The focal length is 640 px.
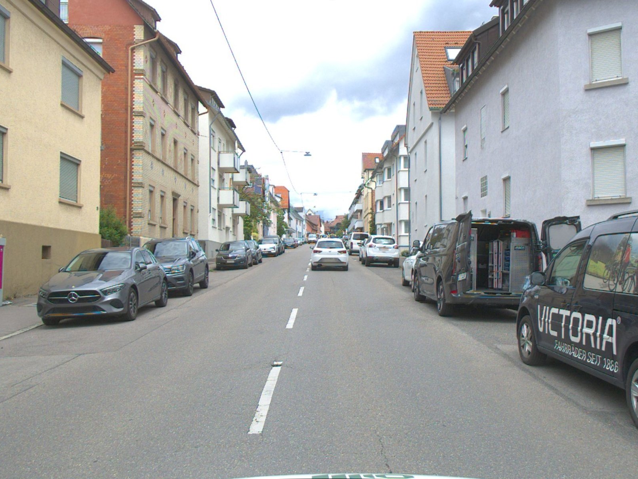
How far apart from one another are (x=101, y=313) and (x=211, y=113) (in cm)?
3777

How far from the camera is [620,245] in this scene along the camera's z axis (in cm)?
626

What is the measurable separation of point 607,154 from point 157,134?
71.5 ft

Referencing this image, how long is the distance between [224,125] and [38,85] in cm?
3367

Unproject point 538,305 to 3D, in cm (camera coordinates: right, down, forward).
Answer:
(278, 79, 811)

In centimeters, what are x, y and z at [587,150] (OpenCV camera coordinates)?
(728, -231, 1733)

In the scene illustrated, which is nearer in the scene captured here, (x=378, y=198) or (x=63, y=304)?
(x=63, y=304)

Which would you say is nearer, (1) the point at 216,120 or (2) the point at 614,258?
(2) the point at 614,258

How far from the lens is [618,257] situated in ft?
20.2

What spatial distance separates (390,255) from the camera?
3485 cm

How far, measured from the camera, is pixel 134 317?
1300 cm

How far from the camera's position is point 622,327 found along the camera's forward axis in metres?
5.87

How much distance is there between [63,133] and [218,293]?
7107 millimetres

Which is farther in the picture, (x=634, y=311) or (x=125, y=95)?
(x=125, y=95)

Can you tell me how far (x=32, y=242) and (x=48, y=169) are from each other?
2366mm

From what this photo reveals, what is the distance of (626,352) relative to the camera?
19.4ft

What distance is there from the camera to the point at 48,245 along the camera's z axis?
19105 mm

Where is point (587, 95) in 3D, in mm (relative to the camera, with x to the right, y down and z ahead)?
(7301, -3710, 17344)

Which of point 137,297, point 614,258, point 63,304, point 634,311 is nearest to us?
point 634,311

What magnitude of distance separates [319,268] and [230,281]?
760 centimetres

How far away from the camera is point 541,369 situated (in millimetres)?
8054

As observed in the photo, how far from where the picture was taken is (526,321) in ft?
28.2

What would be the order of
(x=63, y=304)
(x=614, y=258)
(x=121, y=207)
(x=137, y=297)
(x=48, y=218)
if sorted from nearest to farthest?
(x=614, y=258), (x=63, y=304), (x=137, y=297), (x=48, y=218), (x=121, y=207)
